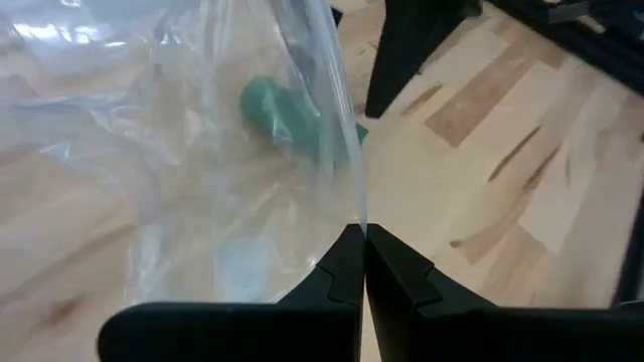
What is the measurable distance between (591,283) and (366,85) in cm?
28.2

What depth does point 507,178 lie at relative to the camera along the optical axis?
33.1 centimetres

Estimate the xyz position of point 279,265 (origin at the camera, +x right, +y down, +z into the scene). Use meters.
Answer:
(-0.032, 0.058, 0.231)

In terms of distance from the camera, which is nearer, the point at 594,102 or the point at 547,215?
the point at 547,215

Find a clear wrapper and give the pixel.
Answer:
(201, 172)

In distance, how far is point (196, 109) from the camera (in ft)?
0.940

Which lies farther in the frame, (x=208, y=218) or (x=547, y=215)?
(x=547, y=215)

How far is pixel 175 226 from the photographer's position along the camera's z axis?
0.758 ft

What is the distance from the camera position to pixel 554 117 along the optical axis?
40.9cm

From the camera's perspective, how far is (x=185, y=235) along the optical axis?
229 mm

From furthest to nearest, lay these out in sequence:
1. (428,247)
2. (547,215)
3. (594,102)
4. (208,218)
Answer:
(594,102), (547,215), (428,247), (208,218)

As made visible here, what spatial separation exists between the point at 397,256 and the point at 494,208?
10.53 inches

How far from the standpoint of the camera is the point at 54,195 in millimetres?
224

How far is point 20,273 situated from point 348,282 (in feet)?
0.757

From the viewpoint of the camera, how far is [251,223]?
0.799ft

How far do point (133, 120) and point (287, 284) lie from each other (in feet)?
0.608

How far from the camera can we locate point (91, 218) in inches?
8.70

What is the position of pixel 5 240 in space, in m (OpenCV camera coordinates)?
(-0.200, 0.035, 0.202)
